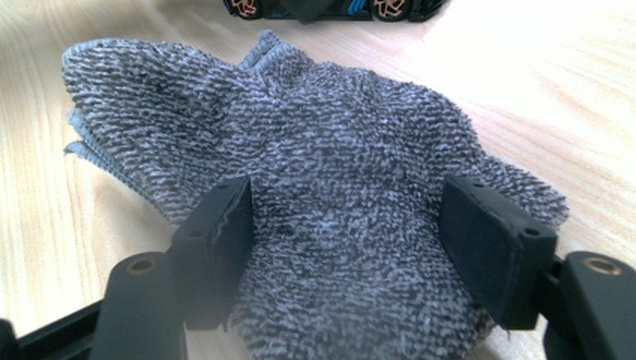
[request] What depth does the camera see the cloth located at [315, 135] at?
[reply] 9.8 centimetres
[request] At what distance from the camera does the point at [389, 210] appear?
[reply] 8.9 centimetres
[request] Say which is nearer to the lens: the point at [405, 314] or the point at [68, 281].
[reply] The point at [405, 314]
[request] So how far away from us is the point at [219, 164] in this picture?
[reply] 10.4 centimetres
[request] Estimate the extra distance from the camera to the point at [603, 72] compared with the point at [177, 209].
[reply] 4.6 centimetres
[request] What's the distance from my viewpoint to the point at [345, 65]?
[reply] 17.0 centimetres
